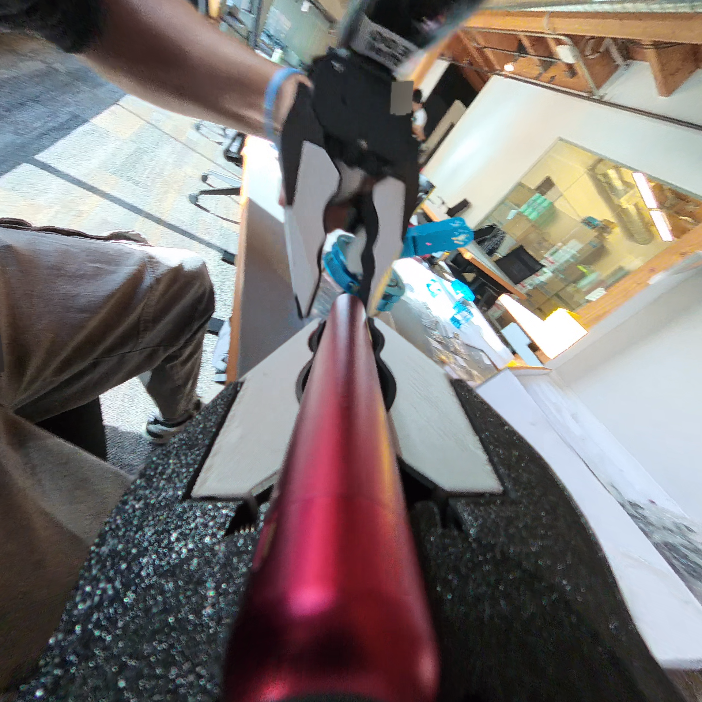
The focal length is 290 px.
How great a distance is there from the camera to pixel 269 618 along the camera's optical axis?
0.04 meters

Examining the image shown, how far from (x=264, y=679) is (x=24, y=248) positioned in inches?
19.58

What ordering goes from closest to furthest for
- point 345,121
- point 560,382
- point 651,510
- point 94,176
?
point 345,121, point 651,510, point 560,382, point 94,176

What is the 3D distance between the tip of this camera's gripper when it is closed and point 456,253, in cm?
210.3

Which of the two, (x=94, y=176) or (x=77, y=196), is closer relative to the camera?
(x=77, y=196)

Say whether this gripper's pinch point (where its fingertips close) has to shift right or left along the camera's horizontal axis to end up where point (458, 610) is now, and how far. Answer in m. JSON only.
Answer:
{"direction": "right", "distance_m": 0.017}

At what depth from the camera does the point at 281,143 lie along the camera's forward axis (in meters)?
0.17

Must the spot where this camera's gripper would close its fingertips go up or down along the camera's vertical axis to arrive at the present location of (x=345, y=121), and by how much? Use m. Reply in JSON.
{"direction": "up", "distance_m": 0.125}

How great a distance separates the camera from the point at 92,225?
4.101 feet

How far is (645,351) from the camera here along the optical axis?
47.4 cm

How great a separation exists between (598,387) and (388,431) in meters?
0.66

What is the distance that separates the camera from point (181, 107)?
274 mm

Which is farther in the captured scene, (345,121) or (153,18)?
(153,18)

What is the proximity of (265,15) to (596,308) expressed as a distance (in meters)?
6.59

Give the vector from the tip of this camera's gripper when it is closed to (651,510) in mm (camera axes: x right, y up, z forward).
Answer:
(379, -216, 218)

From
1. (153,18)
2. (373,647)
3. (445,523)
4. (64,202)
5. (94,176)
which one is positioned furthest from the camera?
(94,176)

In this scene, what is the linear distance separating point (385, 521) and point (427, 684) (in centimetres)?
1.8

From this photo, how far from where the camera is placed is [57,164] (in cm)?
136.0

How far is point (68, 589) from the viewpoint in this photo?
0.23m

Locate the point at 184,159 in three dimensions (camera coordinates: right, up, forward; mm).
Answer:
(-1197, 1381, 2121)

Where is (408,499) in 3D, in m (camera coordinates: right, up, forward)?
(0.013, -0.034, 0.068)

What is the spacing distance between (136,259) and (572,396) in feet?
2.63

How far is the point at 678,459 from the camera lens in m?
0.47

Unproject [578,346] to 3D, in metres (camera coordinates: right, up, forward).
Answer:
(0.403, 0.009, 0.522)

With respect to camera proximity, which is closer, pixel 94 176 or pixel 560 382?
pixel 560 382

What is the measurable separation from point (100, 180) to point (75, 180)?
114mm

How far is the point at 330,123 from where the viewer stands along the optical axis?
0.18m
